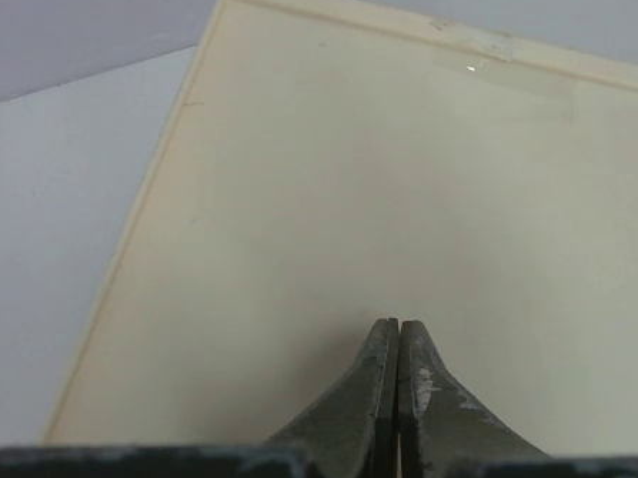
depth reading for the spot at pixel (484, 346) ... 6 inches
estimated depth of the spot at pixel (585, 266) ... 6 inches
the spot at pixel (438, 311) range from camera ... 6 inches
